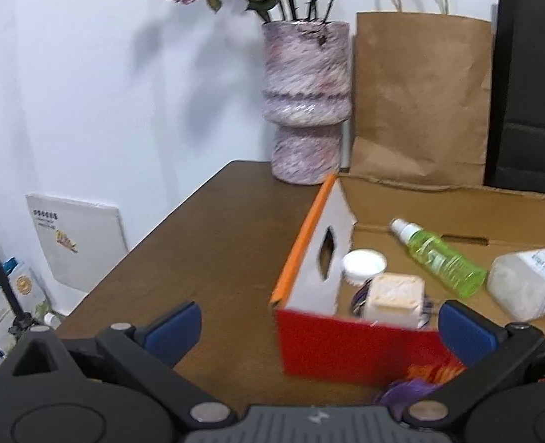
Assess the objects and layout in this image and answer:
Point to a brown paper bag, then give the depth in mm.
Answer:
(420, 98), 480 mm

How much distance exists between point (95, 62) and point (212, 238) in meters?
0.563

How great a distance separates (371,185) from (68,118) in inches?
30.33

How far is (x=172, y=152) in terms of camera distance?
2.449 feet

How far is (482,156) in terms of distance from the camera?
0.475 meters

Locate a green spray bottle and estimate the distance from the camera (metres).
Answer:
(438, 255), 0.328 metres

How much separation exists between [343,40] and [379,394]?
17.18 inches

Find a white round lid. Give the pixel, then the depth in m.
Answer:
(363,264), 0.343 m

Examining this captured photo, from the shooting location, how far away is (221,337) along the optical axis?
0.972 feet

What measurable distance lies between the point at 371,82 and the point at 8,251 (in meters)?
1.445

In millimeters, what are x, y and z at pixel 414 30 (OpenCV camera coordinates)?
(195, -273, 451)

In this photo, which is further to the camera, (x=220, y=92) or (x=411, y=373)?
(x=220, y=92)

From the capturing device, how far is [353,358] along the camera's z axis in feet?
0.736

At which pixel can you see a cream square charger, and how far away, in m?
(396, 298), 0.270 m

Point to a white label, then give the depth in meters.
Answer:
[538, 283], 0.253 meters

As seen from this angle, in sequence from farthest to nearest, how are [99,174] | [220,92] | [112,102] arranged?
[99,174], [112,102], [220,92]

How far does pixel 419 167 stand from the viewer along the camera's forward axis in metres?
0.512

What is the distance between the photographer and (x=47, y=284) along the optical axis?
1199 mm

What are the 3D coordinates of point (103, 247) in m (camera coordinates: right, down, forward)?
(-0.466, 0.072, 0.950)

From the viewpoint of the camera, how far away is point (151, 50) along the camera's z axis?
2.144ft

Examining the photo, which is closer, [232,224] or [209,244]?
[209,244]

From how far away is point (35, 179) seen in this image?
3.121 feet
